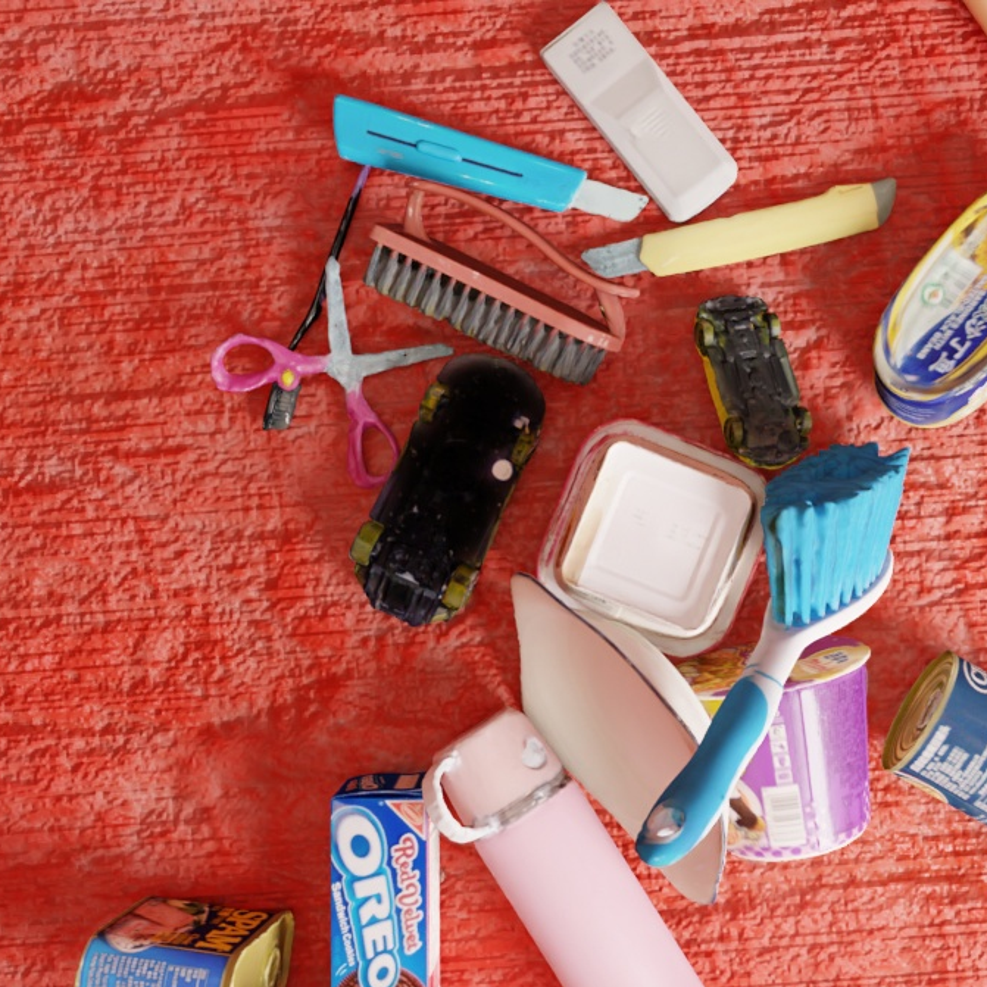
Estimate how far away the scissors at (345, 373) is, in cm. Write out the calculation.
Opposite edges: (211, 356), (385, 476)
Physical size parallel to the image plane ≈ 11.9 cm
Size in pixels = √((385 − 211)² + (476 − 356)²) = 211 px
Focal length ≈ 1350 px
Distance from the camera = focal length × physical size / size in pixels = 1350 × 11.9 / 211 = 76.1 cm
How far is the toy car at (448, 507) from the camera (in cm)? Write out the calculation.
Opposite edges: (511, 363), (389, 615)
Physical size parallel to the image plane ≈ 15.7 cm
Size in pixels = √((511 − 389)² + (615 − 363)²) = 280 px
Distance from the camera = focal length × physical size / size in pixels = 1350 × 15.7 / 280 = 75.7 cm
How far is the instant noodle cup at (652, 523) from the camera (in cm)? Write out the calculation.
Opposite edges: (562, 495), (752, 576)
Physical size parallel to the image plane ≈ 10.9 cm
Size in pixels = √((752 − 562)² + (576 − 495)²) = 207 px
Distance from the camera = focal length × physical size / size in pixels = 1350 × 10.9 / 207 = 71.1 cm
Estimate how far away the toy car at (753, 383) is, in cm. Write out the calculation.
Opposite edges: (727, 295), (780, 468)
Physical size parallel to the image plane ≈ 10.1 cm
Size in pixels = √((780 − 727)² + (468 − 295)²) = 181 px
Distance from the camera = focal length × physical size / size in pixels = 1350 × 10.1 / 181 = 75.3 cm
